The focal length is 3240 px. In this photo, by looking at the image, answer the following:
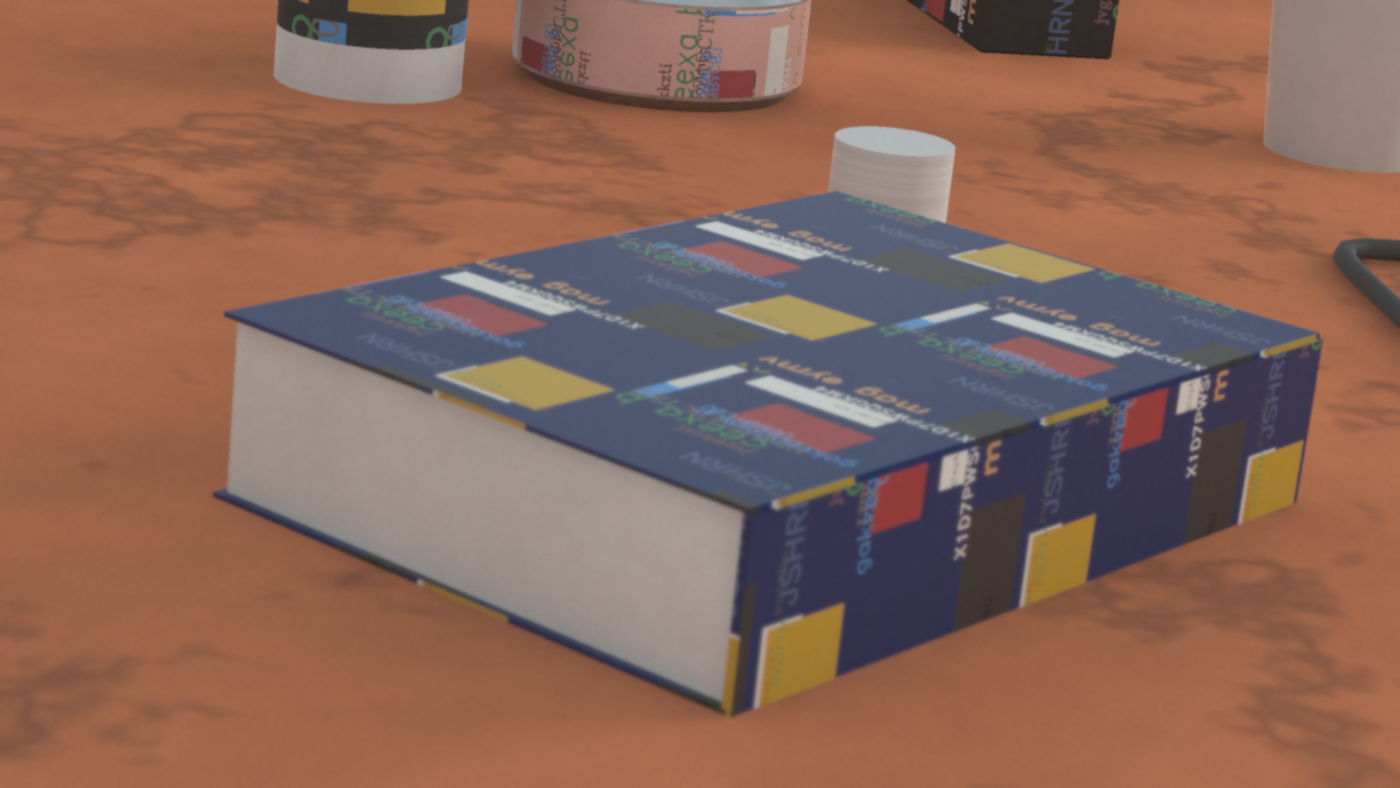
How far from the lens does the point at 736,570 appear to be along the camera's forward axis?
500mm

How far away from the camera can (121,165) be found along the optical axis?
2.592 ft

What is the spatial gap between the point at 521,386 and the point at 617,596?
0.144 ft

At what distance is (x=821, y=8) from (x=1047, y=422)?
21.52 inches

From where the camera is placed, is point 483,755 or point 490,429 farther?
point 490,429

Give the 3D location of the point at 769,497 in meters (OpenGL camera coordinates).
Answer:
(0.011, -0.016, -0.500)

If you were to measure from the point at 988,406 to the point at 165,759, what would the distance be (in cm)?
16.3

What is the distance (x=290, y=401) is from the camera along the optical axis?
1.836ft

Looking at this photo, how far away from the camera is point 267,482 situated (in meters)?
0.57

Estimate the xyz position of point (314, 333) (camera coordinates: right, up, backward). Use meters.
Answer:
(-0.066, 0.010, -0.557)

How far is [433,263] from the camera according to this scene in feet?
2.41

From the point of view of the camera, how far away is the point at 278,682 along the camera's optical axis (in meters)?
0.50

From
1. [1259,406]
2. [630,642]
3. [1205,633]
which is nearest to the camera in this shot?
[630,642]

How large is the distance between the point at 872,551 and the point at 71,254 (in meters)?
0.26

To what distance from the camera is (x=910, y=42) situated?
104.3 centimetres

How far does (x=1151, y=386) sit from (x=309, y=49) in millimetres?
368

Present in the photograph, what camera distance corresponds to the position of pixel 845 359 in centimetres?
57.5

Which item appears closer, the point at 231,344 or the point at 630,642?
the point at 630,642

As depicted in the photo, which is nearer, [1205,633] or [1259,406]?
[1205,633]

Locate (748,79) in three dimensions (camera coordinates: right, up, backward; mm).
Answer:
(14, 89, -913)

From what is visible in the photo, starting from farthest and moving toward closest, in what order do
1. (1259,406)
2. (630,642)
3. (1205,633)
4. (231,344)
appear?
(231,344) → (1259,406) → (1205,633) → (630,642)

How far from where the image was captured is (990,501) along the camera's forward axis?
546mm

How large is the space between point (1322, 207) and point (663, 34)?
0.19 meters
